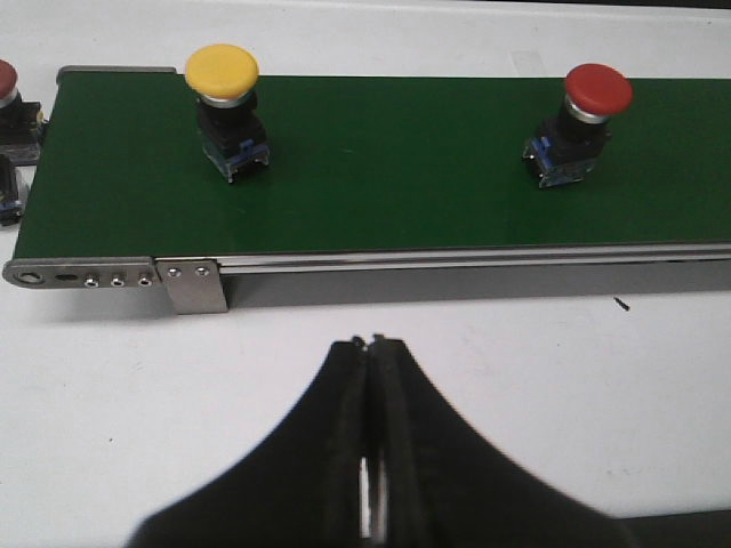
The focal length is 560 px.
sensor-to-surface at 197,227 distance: 0.329 m.
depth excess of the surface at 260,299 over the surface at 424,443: 0.309 m.
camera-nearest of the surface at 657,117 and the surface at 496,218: The surface at 496,218.
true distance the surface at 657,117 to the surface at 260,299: 0.316 m.
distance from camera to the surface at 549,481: 0.342 m.
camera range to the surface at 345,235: 0.336 m.
